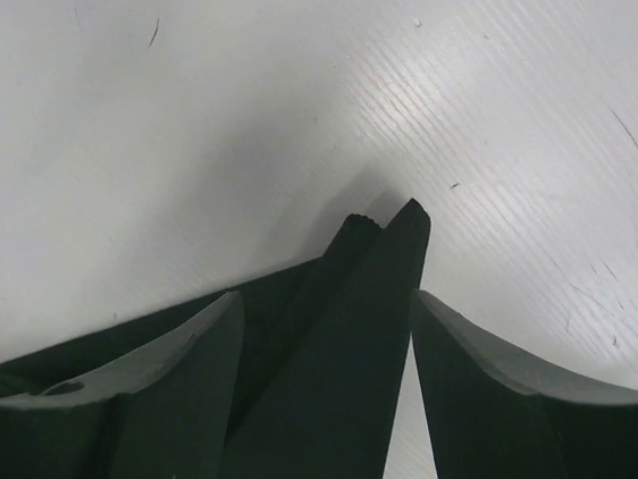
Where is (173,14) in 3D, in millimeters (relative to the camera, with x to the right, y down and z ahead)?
(-73, -112, 223)

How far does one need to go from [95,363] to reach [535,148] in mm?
279

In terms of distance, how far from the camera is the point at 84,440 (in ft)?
0.18

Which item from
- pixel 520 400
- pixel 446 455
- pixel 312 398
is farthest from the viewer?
pixel 312 398

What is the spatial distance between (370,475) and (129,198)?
0.724 feet

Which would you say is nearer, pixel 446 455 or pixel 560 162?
pixel 446 455

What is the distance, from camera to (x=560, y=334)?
260 mm

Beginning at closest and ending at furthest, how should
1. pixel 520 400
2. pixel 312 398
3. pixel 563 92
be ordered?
pixel 520 400 → pixel 563 92 → pixel 312 398

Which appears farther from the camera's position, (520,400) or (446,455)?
(446,455)

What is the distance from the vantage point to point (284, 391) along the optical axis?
0.825 ft

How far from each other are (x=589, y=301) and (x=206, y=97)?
0.805ft

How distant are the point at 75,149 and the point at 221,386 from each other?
18.6 centimetres

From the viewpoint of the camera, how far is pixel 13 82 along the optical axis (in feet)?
0.77

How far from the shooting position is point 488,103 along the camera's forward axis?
0.749ft

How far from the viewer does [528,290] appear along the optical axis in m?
0.25

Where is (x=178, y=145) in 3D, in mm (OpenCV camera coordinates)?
(-75, -50, 240)

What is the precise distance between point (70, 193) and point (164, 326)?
9.1 centimetres

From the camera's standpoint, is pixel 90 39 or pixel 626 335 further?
pixel 626 335

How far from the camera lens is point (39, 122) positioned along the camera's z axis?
0.24 meters

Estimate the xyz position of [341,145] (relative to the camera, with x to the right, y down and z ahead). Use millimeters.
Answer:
(12, -50, 236)

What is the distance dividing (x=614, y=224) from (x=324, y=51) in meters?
0.18

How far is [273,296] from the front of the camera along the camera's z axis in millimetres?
255

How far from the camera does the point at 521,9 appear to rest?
21.6 cm
